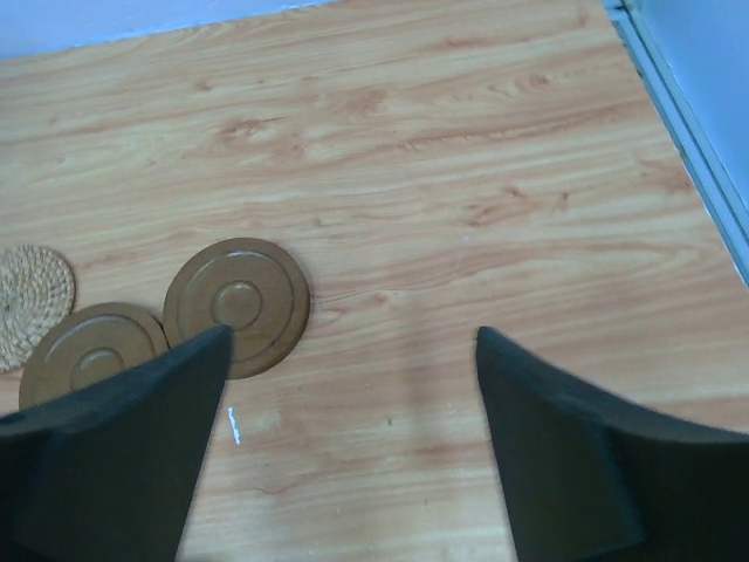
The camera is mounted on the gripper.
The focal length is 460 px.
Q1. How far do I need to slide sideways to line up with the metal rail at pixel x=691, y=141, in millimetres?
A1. Close to 288 mm right.

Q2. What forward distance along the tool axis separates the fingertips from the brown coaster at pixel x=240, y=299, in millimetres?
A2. Estimated 127 mm.

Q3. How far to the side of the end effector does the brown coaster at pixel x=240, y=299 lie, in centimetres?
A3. Should be 9.2 cm left.

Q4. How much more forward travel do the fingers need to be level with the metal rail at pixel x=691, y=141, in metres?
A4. Close to 0.268 m.

